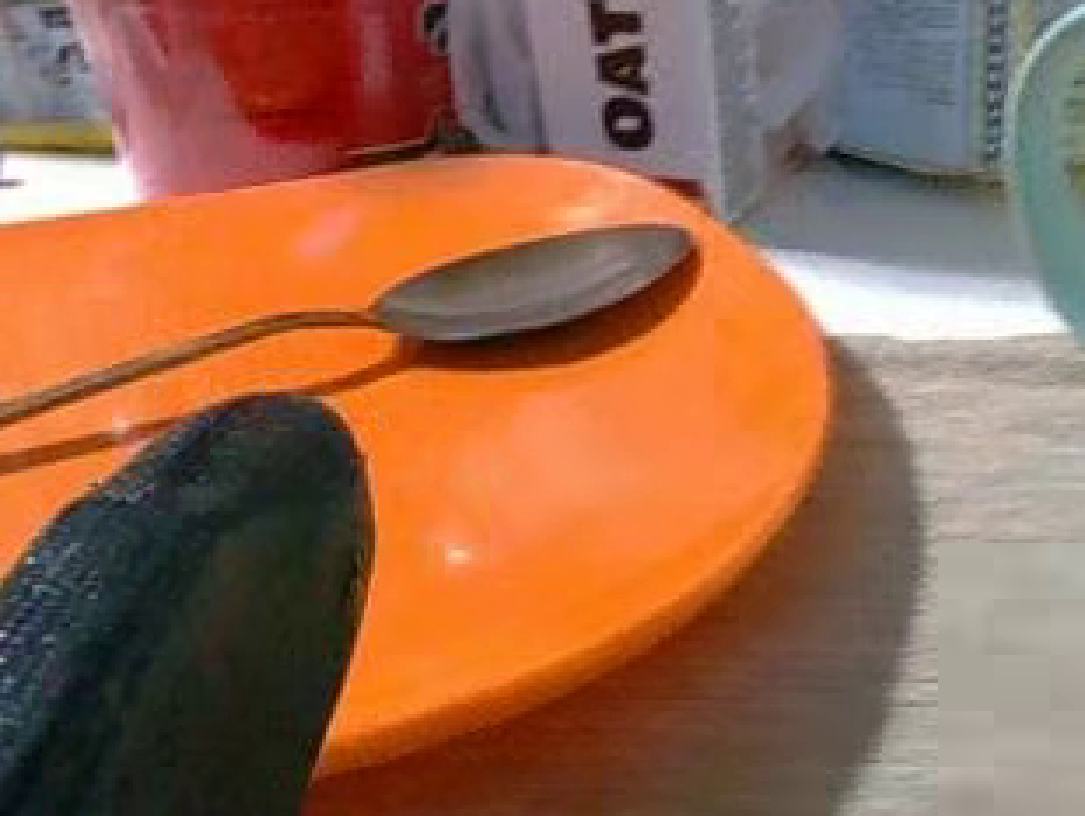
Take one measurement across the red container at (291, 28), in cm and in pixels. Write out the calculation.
Physical size ≈ 9.1 cm
Endpoints: (86, 40), (439, 20)
Size in the image = sqrt((439 - 86)^2 + (40 - 20)^2) = 354 px
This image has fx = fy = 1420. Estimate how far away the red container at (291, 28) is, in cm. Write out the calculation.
Distance = focal length * physical size / size in the image = 1420 * 9.1 / 354 = 36.5 cm
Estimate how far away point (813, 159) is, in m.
0.383
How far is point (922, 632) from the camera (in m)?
0.166
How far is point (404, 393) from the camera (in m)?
0.223
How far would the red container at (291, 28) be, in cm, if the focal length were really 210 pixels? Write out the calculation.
Distance = focal length * physical size / size in the image = 210 * 9.1 / 354 = 5.4 cm
